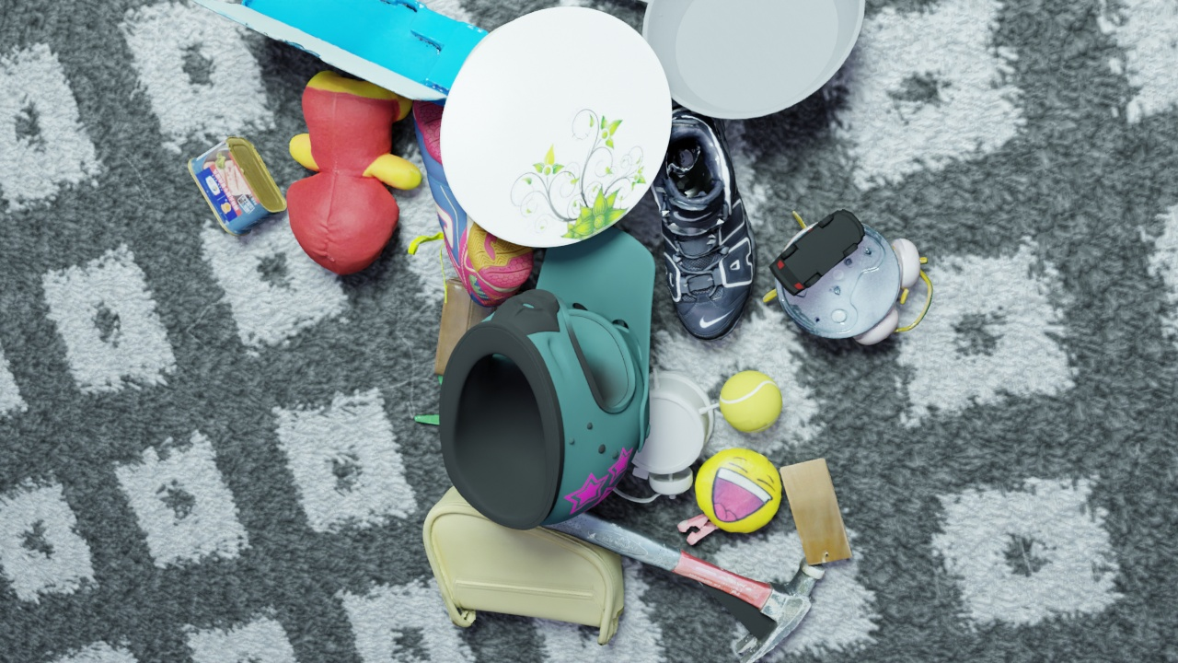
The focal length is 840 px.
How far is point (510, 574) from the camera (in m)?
0.940
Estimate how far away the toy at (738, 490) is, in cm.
92.5
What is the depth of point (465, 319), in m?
0.940
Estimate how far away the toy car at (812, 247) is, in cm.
79.8
